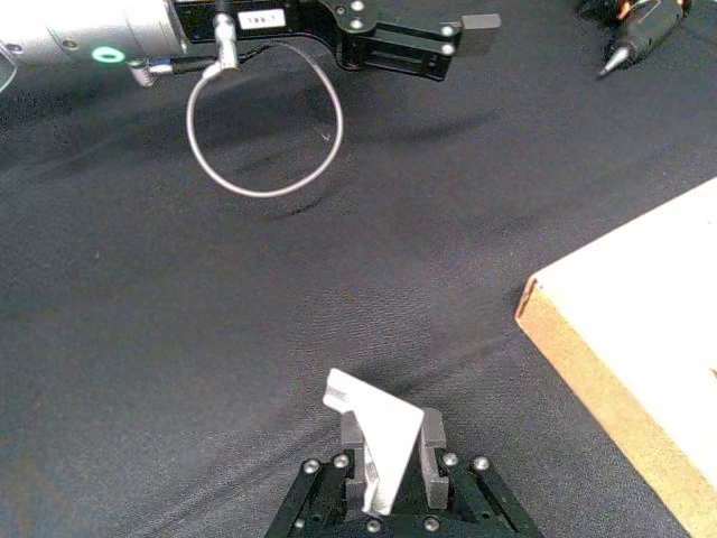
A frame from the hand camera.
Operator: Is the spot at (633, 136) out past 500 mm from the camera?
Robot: no
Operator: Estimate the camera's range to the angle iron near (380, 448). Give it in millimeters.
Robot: 148 mm
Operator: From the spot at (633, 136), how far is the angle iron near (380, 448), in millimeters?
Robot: 271 mm
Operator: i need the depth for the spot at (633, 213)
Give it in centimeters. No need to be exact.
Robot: 26 cm
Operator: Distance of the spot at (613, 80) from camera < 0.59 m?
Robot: yes
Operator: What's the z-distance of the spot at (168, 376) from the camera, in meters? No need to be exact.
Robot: 0.22 m
